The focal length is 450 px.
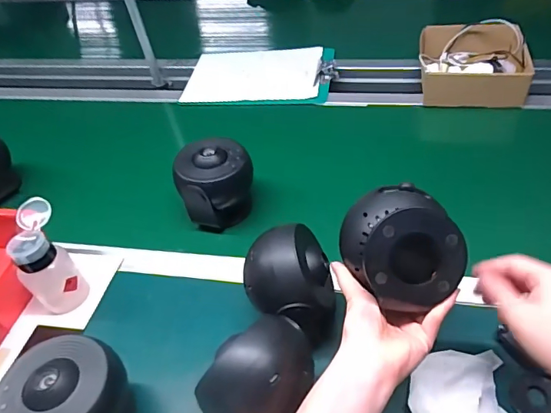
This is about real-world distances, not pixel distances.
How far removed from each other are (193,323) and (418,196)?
33.4 cm

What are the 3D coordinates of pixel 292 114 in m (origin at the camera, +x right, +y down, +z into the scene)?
(0.036, -0.190, 0.922)

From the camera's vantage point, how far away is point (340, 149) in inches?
36.01

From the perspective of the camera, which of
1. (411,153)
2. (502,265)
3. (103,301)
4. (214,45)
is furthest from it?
(214,45)

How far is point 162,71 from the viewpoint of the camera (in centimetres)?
106.5

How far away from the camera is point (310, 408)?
0.373 m

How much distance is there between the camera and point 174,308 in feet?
1.966

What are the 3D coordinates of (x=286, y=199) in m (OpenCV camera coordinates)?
(0.025, -0.016, 0.984)

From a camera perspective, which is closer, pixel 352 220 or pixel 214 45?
pixel 352 220

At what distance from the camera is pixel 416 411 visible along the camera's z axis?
453 millimetres

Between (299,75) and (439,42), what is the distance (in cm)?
29.8

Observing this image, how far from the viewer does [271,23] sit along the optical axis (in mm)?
1313

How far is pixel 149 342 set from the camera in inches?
22.78

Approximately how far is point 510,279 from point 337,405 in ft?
0.623

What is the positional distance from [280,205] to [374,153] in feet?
0.779

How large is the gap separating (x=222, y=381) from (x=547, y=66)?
1.144 meters

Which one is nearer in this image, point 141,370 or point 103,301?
point 141,370

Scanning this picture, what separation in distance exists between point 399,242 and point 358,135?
21.28 inches

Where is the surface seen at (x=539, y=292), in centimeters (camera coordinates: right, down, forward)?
(21.8, 7.1, 35.3)

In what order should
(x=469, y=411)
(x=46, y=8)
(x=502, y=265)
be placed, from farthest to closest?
(x=46, y=8), (x=469, y=411), (x=502, y=265)

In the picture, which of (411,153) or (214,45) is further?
(214,45)

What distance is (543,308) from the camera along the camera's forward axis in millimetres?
346

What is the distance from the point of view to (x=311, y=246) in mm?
517
